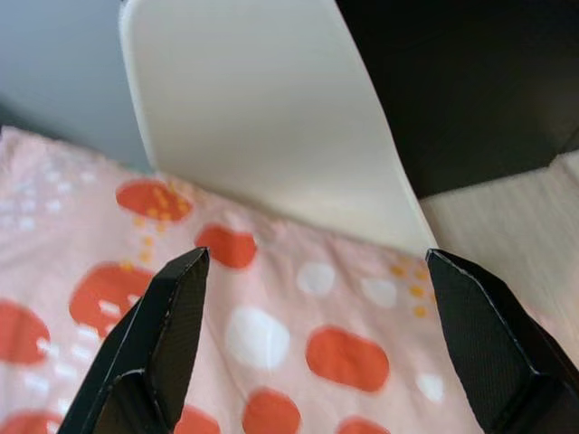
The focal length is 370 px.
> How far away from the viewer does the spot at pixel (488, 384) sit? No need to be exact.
approx. 80 mm
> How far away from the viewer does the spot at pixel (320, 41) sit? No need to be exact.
approx. 411 mm
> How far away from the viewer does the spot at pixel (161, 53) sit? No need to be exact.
approx. 409 mm
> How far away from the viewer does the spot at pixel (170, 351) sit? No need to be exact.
approx. 76 mm
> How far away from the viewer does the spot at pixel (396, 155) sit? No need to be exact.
approx. 506 mm
